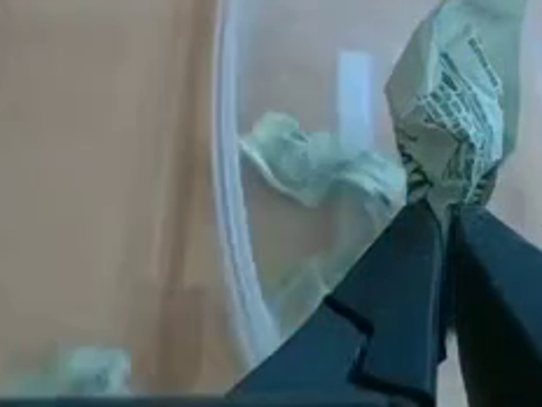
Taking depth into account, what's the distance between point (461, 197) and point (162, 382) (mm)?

113 mm

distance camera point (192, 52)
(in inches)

9.2 in

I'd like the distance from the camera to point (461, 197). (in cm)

11.0 cm

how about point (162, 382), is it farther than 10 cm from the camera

yes

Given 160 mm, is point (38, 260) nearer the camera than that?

no

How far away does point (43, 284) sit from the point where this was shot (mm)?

200 mm

